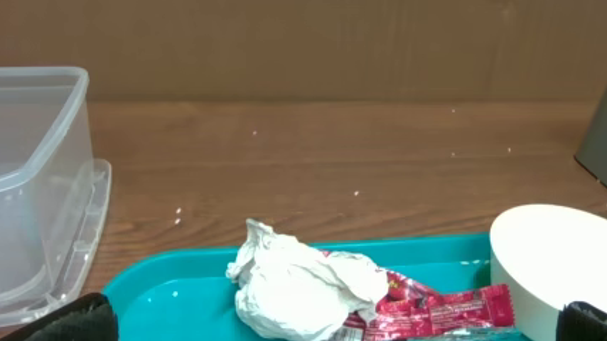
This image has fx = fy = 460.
Input: In a 1x2 grid whose cells are indexed by increasing x, which cell contains the red wrapper, column 0 or column 1?
Output: column 1
Input: From the camera's view, which way would the red wrapper have to be slid to move it toward the gripper, right or left?
Output: left
